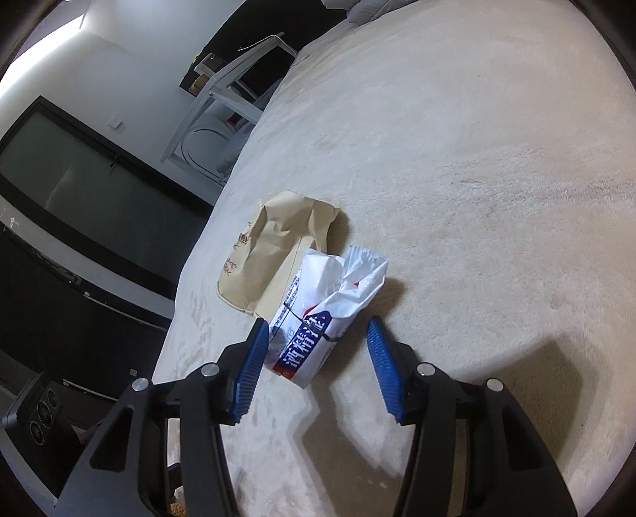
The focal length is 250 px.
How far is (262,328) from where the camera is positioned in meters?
0.11

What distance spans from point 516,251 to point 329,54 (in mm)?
774

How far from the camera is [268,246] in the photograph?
0.14 m

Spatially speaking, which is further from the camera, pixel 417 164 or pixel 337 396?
pixel 417 164

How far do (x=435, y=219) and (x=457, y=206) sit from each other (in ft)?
0.05

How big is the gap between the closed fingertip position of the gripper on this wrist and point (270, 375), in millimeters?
60

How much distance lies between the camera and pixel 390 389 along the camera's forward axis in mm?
76

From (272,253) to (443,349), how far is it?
105mm

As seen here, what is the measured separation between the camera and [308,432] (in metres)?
0.12

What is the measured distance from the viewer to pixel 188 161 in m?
1.10

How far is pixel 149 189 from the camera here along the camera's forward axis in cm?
123.1

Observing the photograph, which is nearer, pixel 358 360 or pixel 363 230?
pixel 358 360

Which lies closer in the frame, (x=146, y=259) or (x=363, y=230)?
(x=363, y=230)

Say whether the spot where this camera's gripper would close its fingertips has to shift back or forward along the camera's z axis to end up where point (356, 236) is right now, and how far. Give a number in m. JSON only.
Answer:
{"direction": "forward", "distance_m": 0.022}

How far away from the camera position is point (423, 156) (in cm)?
13.7

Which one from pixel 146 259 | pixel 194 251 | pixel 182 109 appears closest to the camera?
pixel 194 251

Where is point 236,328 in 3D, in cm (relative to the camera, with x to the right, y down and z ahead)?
(-7.1, 5.8, 20.9)

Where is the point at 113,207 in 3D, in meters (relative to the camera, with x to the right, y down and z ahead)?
(-1.180, -0.333, 1.041)

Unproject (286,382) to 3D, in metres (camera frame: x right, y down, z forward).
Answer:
(-0.019, 0.078, 0.146)

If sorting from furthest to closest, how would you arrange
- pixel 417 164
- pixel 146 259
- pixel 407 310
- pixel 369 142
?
1. pixel 146 259
2. pixel 369 142
3. pixel 417 164
4. pixel 407 310

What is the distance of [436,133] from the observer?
137 mm

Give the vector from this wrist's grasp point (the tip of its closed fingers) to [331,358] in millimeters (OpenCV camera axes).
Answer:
(8, 17, 2)

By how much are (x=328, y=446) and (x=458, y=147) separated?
0.19 m

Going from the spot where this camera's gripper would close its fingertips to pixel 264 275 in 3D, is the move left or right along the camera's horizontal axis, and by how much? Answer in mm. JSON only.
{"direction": "left", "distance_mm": 31}

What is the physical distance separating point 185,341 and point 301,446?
239 mm

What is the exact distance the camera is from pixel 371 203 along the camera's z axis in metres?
0.15

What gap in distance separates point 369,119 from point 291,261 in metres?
0.17
